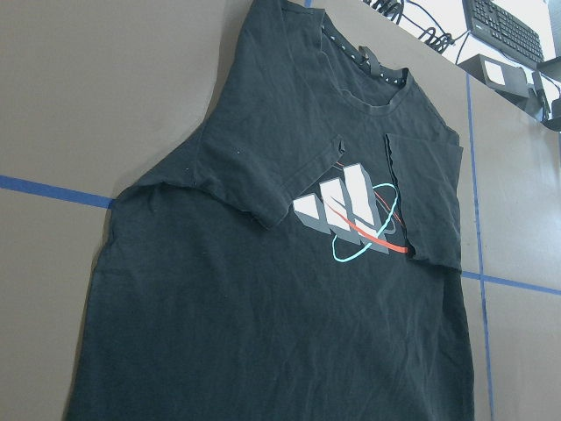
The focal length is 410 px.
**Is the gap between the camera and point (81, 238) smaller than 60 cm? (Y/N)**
Y

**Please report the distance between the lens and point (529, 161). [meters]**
0.890 m

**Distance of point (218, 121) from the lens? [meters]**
0.430 m

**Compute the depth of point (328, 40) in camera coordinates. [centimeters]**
57.0 cm

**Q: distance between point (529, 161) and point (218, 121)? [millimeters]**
765 mm

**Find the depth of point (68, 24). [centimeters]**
36.7 cm

